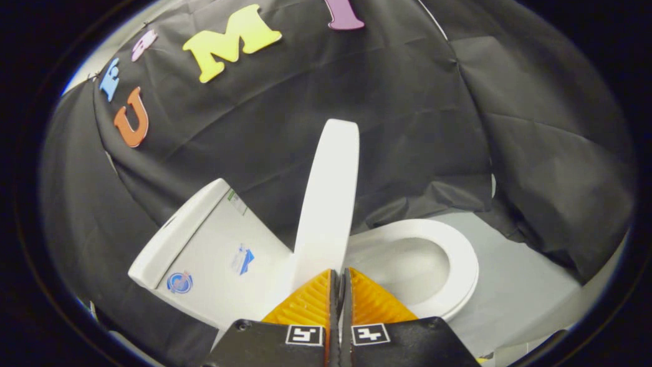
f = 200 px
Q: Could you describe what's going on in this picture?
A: A gripper with orange, ridged fingers is in front of a white toilet whose lid is raised. Behind it hangs black sheeting decorated with colourful letters.
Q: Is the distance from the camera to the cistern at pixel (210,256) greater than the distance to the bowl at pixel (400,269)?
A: no
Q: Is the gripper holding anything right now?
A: Nothing that can be seen
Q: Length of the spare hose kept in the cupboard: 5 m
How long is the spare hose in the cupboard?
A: The spare hose is 5 m long.
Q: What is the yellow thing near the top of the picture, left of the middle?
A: A letter M
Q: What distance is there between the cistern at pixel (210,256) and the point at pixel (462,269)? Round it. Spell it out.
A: twenty-one inches
